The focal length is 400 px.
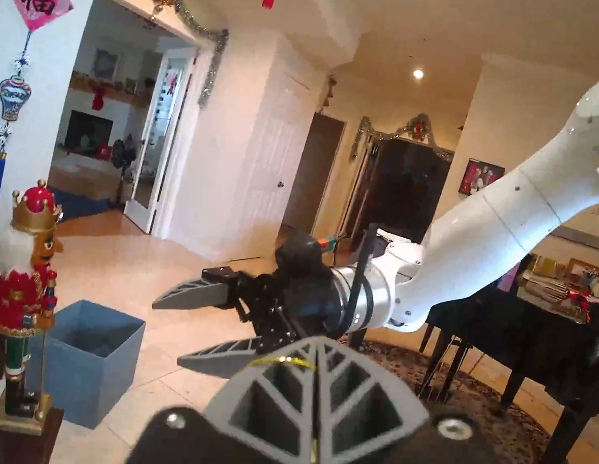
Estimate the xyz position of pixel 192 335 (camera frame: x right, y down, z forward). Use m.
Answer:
(-0.668, 0.645, 2.452)

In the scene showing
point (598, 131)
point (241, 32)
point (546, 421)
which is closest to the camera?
point (598, 131)

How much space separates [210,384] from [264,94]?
2.750 meters

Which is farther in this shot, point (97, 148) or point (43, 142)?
point (97, 148)

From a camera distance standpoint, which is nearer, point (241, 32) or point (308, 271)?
point (308, 271)

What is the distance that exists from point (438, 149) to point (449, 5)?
2.475 metres

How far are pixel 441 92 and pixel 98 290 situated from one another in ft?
14.584

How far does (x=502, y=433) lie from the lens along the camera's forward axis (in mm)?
2273

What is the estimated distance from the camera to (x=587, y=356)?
1347mm

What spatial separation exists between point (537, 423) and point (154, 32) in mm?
4695

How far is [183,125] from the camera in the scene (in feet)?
12.939

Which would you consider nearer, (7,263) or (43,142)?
(7,263)

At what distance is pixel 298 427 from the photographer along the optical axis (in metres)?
0.077

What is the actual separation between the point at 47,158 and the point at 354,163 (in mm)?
4519

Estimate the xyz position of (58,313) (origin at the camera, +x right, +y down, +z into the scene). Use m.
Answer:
(-0.990, 0.332, 1.566)

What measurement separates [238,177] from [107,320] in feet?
7.722

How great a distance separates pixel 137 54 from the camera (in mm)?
3923

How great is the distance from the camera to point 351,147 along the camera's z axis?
5.712 metres

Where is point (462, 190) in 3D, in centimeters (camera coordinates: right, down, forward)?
(151.5, -39.0, 357.9)

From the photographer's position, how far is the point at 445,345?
2376 millimetres

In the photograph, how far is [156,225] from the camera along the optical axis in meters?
4.107

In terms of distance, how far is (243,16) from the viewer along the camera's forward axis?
11.740 ft

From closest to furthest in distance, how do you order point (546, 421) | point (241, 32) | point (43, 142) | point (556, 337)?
point (556, 337) → point (43, 142) → point (546, 421) → point (241, 32)
